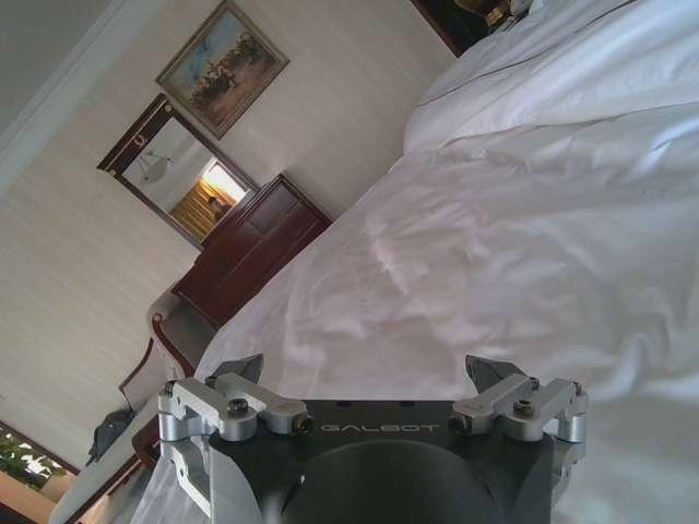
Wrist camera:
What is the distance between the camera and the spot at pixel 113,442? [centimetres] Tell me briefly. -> Relative to the camera, the spot at pixel 113,442 sits at a depth of 339.6 centimetres.
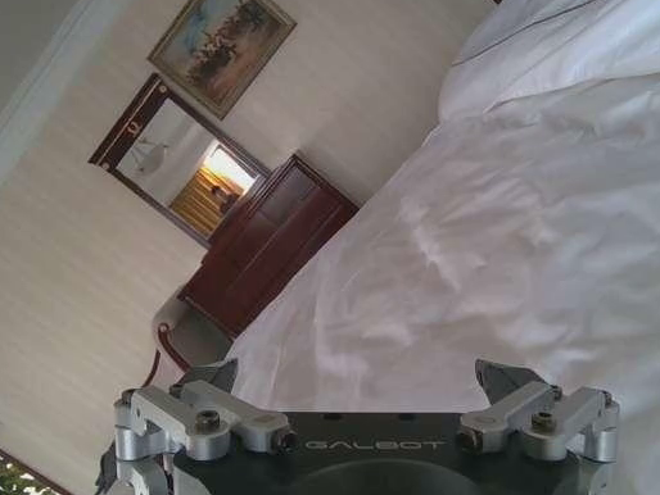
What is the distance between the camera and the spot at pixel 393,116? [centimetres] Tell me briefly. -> Relative to the camera, the spot at pixel 393,116 sits at a depth of 338.2 centimetres.
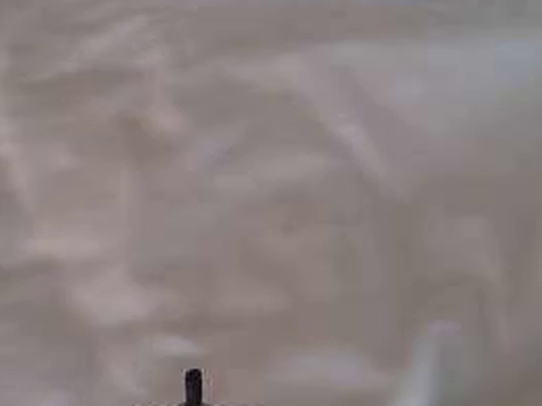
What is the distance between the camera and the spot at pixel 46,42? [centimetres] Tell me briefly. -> Relative to the camera, the spot at pixel 46,42 sits at a depth of 73.4 centimetres.
